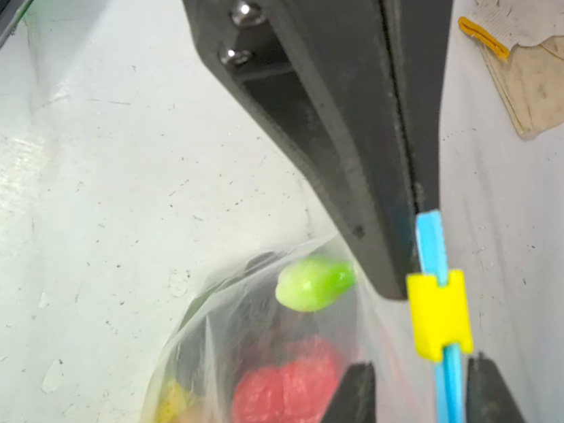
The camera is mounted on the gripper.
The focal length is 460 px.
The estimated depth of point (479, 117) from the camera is 449 mm.
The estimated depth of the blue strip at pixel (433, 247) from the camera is 89 mm.
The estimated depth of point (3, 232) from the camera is 382 mm.
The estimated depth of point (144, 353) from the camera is 382 mm.
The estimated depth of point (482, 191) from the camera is 437 mm.
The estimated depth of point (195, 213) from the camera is 399 mm.
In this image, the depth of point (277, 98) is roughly 116 mm.
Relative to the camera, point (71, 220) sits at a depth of 388 mm.
